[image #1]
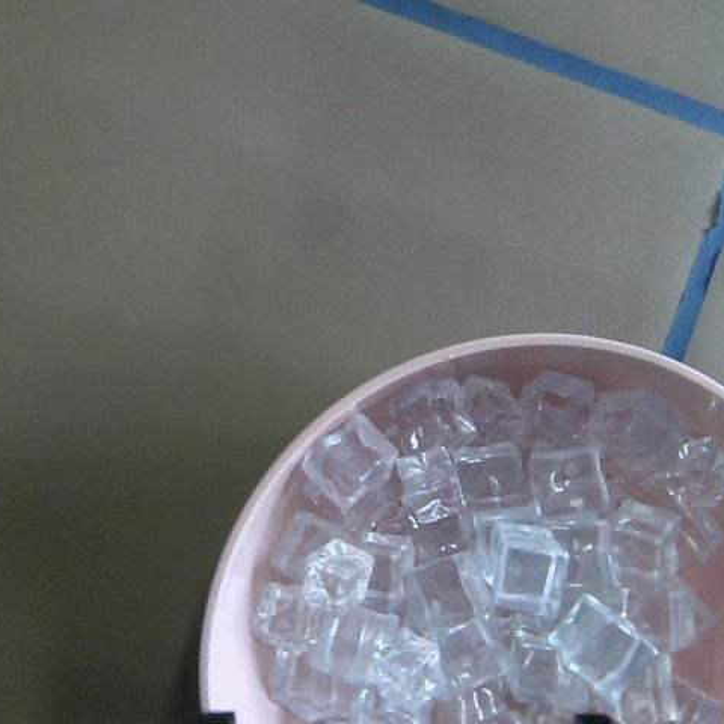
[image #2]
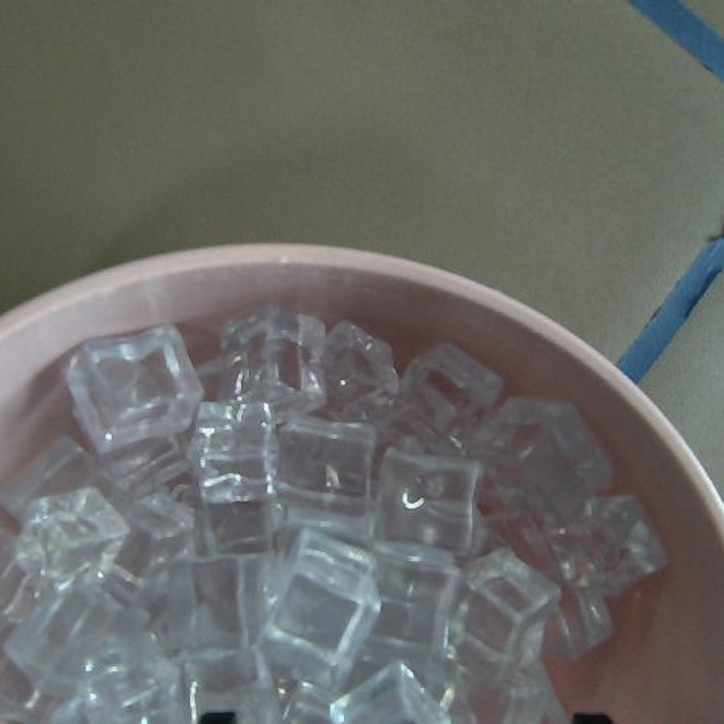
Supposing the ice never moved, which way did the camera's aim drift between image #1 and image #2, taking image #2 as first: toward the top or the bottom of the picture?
the top
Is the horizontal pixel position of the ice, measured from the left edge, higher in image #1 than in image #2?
yes
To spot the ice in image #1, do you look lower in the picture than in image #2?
yes
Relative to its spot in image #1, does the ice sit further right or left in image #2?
left
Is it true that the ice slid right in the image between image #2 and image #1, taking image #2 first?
yes
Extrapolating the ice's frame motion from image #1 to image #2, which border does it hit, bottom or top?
top
